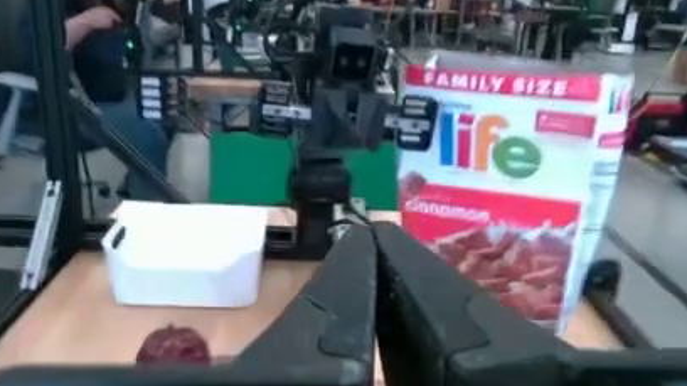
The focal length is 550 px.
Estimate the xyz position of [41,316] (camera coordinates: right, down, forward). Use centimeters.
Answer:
(-36.6, 14.9, 64.4)

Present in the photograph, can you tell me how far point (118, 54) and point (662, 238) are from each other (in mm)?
2983

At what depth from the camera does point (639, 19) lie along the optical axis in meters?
4.677

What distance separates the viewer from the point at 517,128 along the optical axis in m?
0.572

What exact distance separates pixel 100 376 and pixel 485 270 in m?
0.640

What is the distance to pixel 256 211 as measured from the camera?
767 millimetres

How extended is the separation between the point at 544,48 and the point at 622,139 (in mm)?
4547

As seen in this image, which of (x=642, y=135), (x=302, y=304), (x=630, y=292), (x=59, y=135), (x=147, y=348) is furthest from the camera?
(x=642, y=135)

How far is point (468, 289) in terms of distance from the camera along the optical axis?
77 mm

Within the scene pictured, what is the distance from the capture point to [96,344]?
0.602 m

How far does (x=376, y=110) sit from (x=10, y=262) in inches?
23.79

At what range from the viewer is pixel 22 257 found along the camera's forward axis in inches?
30.34

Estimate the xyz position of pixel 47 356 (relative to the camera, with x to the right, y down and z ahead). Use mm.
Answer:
(-320, 177, 579)

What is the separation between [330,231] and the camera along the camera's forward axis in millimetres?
809

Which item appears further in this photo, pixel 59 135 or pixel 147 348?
pixel 59 135

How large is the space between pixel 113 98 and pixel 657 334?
8.132 feet

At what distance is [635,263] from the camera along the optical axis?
2801 mm

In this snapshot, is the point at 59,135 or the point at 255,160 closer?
the point at 59,135

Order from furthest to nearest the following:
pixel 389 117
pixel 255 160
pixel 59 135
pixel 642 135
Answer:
pixel 642 135 > pixel 255 160 > pixel 59 135 > pixel 389 117

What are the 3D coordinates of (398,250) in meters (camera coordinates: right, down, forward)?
(0.009, 0.009, 0.092)

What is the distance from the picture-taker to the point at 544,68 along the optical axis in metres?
0.540

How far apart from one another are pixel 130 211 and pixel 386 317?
73.0cm

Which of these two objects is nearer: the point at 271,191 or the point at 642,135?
the point at 271,191
